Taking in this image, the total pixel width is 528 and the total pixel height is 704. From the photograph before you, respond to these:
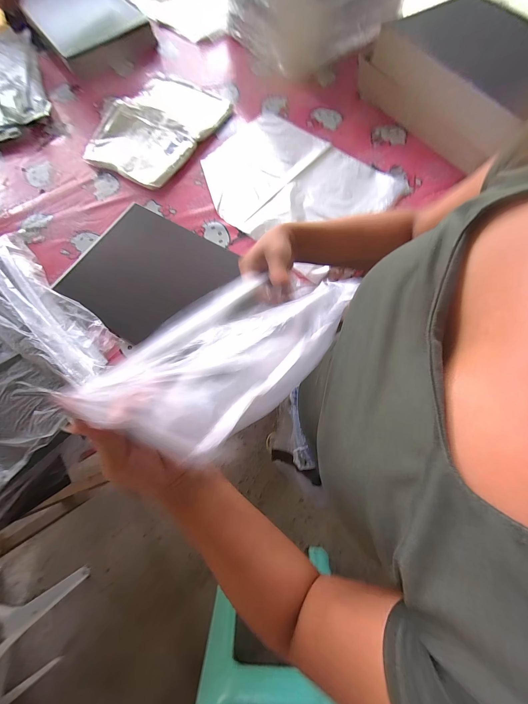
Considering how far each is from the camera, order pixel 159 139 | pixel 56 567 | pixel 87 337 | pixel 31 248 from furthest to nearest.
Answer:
pixel 56 567 > pixel 159 139 > pixel 31 248 > pixel 87 337

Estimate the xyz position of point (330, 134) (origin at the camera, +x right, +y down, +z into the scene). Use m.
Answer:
(0.155, -0.510, 0.627)

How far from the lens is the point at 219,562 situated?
240 mm

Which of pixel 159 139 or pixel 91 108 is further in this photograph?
pixel 91 108

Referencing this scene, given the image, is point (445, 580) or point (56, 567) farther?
point (56, 567)

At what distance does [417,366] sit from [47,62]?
4.246 ft

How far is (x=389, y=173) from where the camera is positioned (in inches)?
23.32

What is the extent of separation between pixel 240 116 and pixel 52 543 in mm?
1781

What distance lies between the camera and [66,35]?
852 mm

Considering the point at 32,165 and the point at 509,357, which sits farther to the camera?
the point at 32,165

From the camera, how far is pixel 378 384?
0.183 m

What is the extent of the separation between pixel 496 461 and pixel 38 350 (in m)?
0.540

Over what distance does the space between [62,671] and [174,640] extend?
0.388m

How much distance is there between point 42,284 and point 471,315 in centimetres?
63.8

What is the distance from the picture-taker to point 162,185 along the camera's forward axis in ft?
1.966

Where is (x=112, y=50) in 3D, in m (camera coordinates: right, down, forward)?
(-0.415, -0.829, 0.734)

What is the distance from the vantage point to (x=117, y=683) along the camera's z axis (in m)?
0.980

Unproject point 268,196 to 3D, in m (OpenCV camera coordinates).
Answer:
(0.009, -0.337, 0.580)

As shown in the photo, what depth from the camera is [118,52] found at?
740 millimetres

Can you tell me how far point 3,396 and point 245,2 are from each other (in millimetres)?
1097

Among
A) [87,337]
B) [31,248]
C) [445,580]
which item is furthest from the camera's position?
[31,248]

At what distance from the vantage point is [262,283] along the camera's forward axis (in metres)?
0.325

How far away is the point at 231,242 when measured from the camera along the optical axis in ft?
1.801
